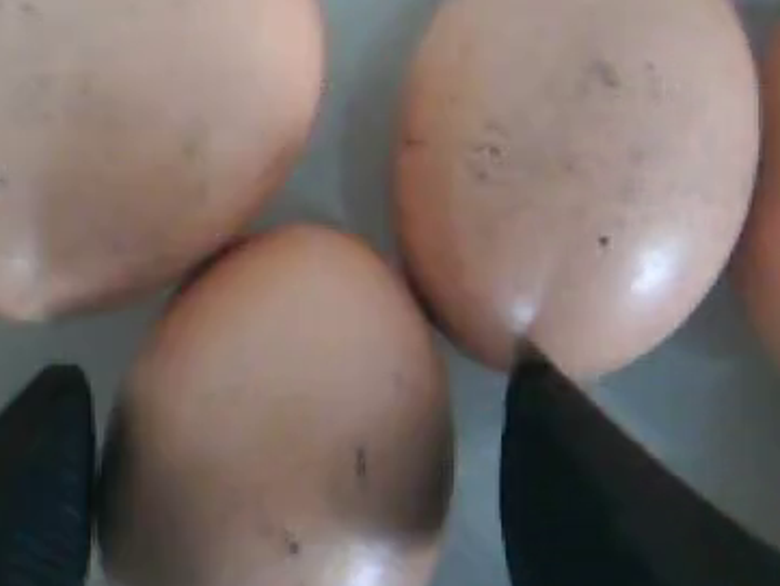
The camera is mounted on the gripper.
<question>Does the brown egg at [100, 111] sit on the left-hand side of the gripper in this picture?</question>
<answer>yes</answer>
